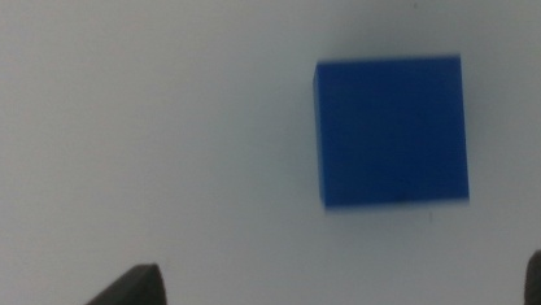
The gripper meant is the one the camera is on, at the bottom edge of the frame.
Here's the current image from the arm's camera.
(1) So how far away from us is the blue cube in this picture, in centimetres?
Solution: ~20.1 cm
(2) What direction, left or right, puts the gripper in line with the blue cube?
Solution: Right
(3) how much up/down does the arm need to go, in the end effector's frame, to face the blue cube straight on
[centimetres]
Solution: Up 0.3 cm
